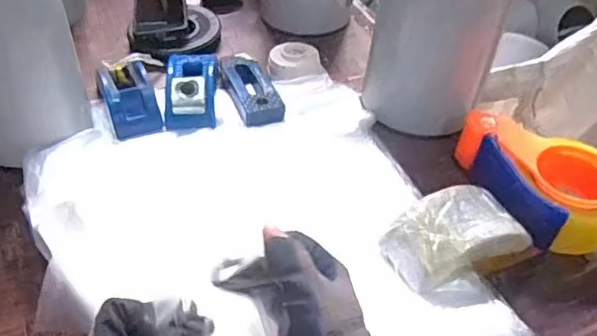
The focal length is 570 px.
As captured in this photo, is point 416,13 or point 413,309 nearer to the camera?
point 413,309

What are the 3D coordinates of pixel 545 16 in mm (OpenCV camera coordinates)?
(473, -295, 1167)

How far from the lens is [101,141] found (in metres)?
0.635

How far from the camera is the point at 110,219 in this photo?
52.6cm

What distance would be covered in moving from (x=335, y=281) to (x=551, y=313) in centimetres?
22.9

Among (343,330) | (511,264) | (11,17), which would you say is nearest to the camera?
(343,330)

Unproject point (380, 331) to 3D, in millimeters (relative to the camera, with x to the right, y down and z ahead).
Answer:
(70, 143, 510)

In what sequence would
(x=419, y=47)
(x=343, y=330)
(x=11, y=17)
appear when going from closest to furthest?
(x=343, y=330)
(x=11, y=17)
(x=419, y=47)

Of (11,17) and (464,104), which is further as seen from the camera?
(464,104)

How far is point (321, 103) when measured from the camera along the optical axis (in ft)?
2.202

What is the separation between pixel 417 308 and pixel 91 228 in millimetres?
304

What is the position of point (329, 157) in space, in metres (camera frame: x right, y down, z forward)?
(0.032, -0.011, 0.616)

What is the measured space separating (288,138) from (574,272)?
0.308 metres

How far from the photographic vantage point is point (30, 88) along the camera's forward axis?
57.1 cm

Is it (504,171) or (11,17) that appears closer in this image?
(11,17)

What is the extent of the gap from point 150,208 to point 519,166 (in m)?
0.362

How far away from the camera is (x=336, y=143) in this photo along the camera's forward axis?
0.628 metres

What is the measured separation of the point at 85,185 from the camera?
0.556m

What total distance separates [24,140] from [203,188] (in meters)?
0.208

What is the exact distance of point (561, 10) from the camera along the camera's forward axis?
1165 millimetres

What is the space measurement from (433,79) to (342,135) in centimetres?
11.9

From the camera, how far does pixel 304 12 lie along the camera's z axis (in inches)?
32.85

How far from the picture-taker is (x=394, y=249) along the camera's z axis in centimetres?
54.0
